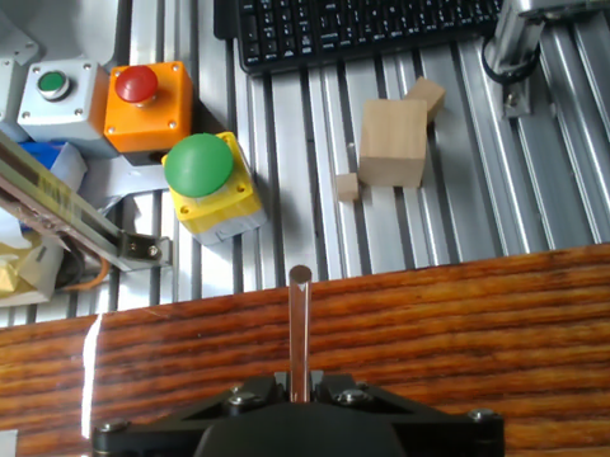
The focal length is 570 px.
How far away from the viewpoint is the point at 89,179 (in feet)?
1.92

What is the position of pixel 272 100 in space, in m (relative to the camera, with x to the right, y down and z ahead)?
(-0.034, -0.134, 0.602)

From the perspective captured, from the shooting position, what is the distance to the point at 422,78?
1.805ft

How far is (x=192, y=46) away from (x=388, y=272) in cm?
34.1

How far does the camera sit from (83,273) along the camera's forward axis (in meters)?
0.54

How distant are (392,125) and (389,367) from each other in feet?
0.68

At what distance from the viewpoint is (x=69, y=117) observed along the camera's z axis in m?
0.53

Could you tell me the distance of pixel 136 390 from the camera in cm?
50.1

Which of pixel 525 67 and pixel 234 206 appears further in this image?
pixel 525 67

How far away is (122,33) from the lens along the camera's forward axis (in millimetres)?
663

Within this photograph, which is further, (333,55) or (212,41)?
(212,41)

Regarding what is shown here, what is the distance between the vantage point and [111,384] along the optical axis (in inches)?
19.92

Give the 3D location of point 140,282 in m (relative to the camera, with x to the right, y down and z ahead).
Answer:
(-0.154, 0.051, 0.540)

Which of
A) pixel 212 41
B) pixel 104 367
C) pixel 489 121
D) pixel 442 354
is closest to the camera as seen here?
pixel 442 354

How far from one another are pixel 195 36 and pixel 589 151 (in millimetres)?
429

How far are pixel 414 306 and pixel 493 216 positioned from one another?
11.2 centimetres

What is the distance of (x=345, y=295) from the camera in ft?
1.66

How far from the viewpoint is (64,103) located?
1.763 ft

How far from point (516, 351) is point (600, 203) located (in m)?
0.16

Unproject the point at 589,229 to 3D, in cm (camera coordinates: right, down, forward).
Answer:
(24.8, 0.1, 50.3)

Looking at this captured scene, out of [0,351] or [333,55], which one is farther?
[333,55]

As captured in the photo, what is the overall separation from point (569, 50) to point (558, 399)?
13.47 inches

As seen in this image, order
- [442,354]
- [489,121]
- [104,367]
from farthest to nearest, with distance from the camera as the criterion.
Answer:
1. [489,121]
2. [104,367]
3. [442,354]
